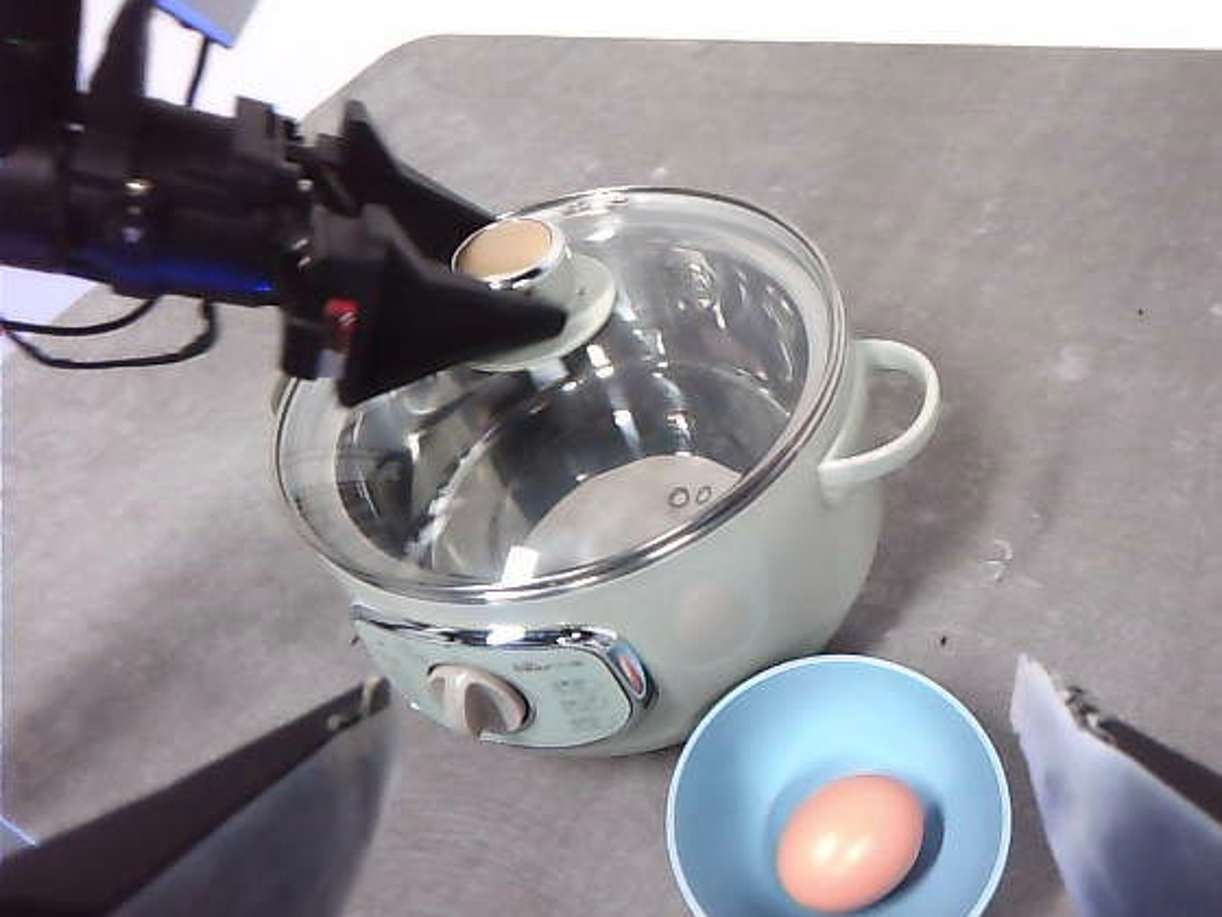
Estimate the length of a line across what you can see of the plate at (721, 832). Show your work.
True size ≈ 12.1 cm
Endpoints: (666, 822), (1013, 822)
Apparent size = 1013 − 666 = 347 px
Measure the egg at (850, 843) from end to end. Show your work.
True size ≈ 5.8 cm
Endpoints: (794, 900), (907, 787)
Apparent size = √((907 − 794)² + (900 − 787)²) = 160 px
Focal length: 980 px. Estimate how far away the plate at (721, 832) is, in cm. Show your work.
Distance from the camera = focal length × true size ÷ apparent size = 980 × 12.1 ÷ 347 = 34.2 cm
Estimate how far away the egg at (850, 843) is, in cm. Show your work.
Distance from the camera = focal length × true size ÷ apparent size = 980 × 5.8 ÷ 160 = 35.5 cm
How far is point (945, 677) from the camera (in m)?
0.430
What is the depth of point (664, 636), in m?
0.357
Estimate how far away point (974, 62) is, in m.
0.749
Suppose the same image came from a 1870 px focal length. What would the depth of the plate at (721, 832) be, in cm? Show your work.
Distance from the camera = focal length × true size ÷ apparent size = 1870 × 12.1 ÷ 347 = 65.2 cm
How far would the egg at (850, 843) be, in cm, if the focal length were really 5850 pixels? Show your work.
Distance from the camera = focal length × true size ÷ apparent size = 5850 × 5.8 ÷ 160 = 212.1 cm
